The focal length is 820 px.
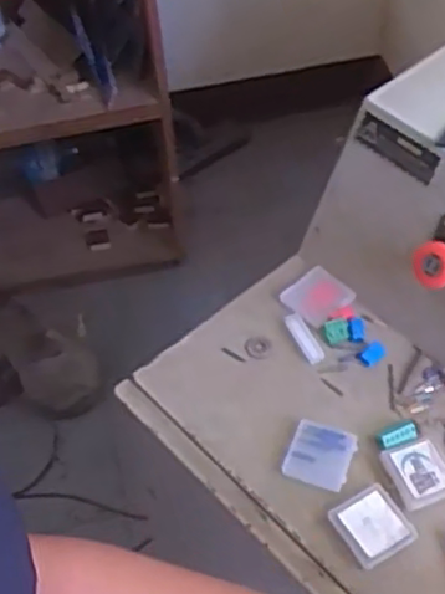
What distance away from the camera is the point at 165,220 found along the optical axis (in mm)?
2036

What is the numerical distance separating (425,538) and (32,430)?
1.319 meters

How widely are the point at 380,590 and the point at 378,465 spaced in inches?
4.06

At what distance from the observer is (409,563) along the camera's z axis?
623 millimetres

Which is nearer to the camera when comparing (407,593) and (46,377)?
(407,593)

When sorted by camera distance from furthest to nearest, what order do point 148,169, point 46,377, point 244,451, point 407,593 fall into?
point 148,169
point 46,377
point 244,451
point 407,593

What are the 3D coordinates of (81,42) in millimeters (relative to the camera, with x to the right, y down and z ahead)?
(-282, -510, 1698)

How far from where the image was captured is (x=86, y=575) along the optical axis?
1.494 feet

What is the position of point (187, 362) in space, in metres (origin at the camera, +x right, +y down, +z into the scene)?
(-0.032, 0.061, 0.757)

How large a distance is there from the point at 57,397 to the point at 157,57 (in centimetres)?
75.3

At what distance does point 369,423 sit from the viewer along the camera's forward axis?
69.7 cm

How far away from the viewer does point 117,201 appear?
6.836 feet

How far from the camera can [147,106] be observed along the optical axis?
5.348ft

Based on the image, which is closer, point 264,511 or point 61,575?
point 61,575

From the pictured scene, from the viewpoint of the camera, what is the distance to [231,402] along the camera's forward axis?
724 mm

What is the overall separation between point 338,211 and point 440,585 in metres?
0.359

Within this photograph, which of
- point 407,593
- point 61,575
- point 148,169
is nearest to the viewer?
point 61,575

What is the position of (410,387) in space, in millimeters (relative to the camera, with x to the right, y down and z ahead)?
(170, 81, 723)

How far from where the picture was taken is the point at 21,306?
1956 millimetres

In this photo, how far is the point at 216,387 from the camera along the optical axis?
2.423 ft

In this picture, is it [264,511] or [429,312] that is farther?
[429,312]

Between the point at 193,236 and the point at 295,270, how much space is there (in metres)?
1.468

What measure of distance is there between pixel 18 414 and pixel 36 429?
53mm
